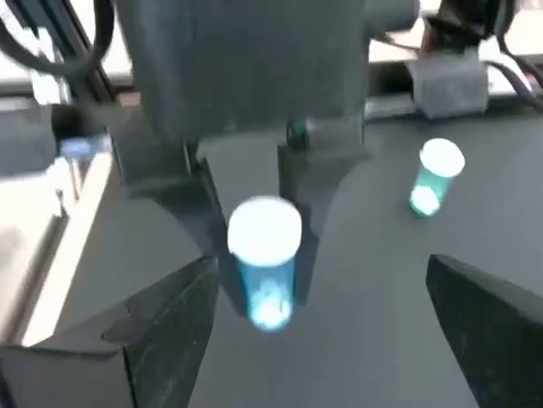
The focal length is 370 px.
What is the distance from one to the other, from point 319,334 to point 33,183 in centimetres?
29.7

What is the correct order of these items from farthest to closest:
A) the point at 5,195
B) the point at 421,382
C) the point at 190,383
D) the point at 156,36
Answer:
the point at 5,195
the point at 421,382
the point at 190,383
the point at 156,36

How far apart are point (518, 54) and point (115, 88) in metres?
0.444

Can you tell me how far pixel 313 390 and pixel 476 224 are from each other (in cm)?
18.3

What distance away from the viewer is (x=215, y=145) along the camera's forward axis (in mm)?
362

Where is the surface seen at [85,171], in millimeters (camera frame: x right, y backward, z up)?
(-177, -355, 31)

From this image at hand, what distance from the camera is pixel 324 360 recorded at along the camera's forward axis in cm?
23.7

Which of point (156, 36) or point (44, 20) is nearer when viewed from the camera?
point (156, 36)

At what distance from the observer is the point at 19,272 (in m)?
0.295

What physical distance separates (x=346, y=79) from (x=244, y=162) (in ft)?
0.923

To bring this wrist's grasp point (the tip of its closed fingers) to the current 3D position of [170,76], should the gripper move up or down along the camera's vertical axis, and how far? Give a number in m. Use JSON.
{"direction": "up", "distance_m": 0.040}

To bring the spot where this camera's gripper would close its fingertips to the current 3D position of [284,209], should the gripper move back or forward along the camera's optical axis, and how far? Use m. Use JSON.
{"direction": "forward", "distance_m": 0.024}

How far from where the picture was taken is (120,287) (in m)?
0.281

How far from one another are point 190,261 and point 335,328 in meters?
0.121

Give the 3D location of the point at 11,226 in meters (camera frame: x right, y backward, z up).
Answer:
(-0.224, -0.323, -0.019)

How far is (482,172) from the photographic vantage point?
1.045 ft

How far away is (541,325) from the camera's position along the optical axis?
6.2cm

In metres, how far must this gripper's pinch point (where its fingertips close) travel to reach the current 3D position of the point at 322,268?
0.172

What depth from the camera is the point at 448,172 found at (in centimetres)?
25.0

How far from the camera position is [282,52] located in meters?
0.062

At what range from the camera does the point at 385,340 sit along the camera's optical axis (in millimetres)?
241

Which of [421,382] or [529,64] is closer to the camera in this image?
[421,382]

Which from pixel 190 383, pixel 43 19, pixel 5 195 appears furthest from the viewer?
pixel 5 195

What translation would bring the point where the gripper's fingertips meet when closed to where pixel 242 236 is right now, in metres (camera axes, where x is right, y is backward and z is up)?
(-0.025, -0.016, 0.008)

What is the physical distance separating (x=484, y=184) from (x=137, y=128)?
0.990 ft

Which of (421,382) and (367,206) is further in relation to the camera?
(367,206)

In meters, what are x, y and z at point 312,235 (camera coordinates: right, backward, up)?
(0.017, -0.147, -0.013)
